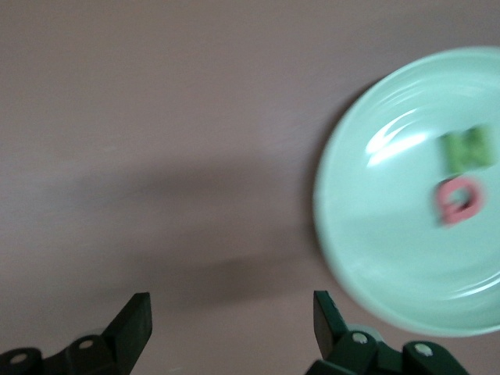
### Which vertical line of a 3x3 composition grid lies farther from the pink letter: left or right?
left

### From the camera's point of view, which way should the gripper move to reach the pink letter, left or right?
right

